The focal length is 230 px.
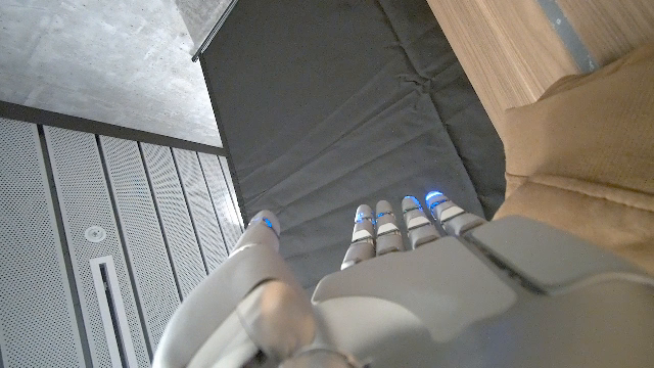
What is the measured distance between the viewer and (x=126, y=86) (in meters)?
1.142

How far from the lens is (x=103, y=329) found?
3.169 ft

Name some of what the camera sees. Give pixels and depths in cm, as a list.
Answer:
- jacket (584, 143): 12.4 cm

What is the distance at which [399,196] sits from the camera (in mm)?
650

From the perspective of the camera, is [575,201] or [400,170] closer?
[575,201]

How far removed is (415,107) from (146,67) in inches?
49.91

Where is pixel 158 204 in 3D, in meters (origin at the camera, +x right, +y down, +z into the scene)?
(-1.030, 0.054, 1.379)

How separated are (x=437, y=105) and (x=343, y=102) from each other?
10.89 inches

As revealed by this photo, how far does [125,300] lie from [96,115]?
0.906m

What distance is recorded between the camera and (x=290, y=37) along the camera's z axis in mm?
831

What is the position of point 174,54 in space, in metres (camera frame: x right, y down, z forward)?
(-0.747, -0.627, 1.099)

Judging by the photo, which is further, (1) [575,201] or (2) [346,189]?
(2) [346,189]

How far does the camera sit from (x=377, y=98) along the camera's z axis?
0.667 m

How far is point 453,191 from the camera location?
1.911ft

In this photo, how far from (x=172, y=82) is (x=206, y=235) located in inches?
35.47

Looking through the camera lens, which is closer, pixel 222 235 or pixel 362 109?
pixel 362 109

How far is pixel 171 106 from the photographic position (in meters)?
1.384

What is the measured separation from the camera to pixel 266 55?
35.30 inches
